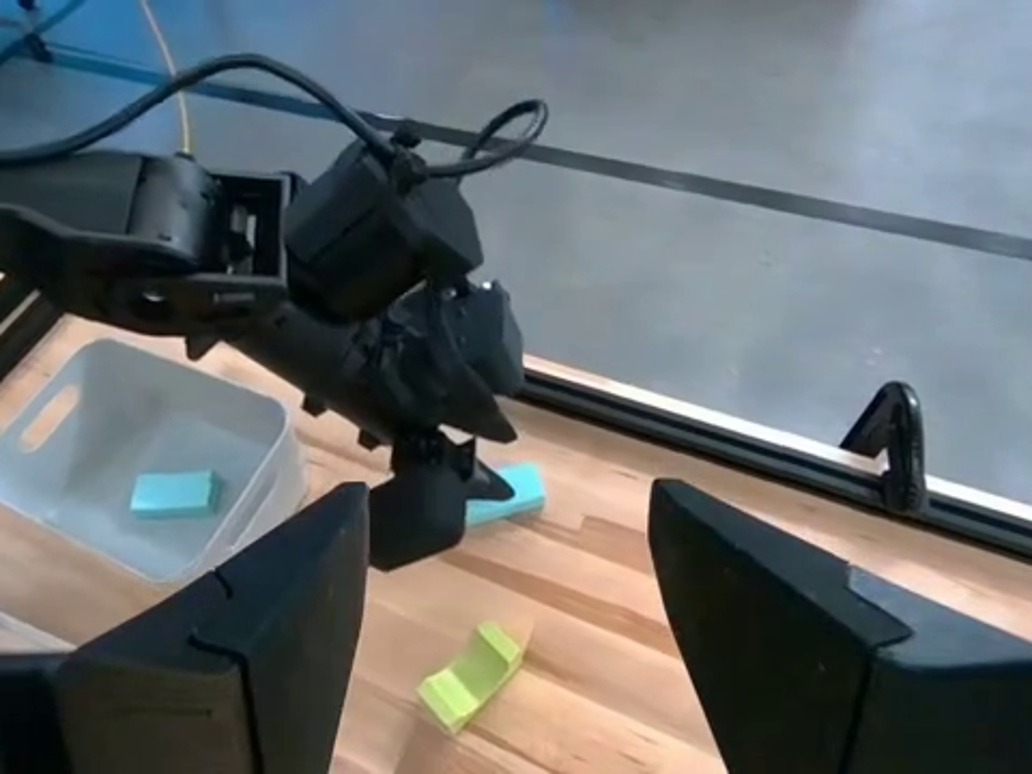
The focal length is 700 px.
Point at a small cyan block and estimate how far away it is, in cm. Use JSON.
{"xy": [173, 495], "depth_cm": 51.7}
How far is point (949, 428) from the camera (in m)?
1.425
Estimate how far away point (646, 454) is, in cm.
51.1
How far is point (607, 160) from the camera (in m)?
2.029
